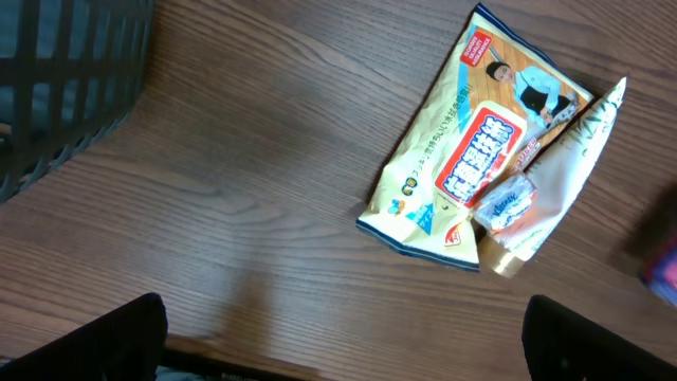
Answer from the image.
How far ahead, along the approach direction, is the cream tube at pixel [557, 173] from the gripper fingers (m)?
0.236 m
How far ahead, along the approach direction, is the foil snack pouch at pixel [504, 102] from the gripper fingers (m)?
0.256 m
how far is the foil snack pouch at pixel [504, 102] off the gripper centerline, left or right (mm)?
Right by 154 mm
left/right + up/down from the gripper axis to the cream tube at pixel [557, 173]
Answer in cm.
Right by 21.2 cm; down by 5.8 cm
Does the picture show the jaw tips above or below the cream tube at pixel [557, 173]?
Below
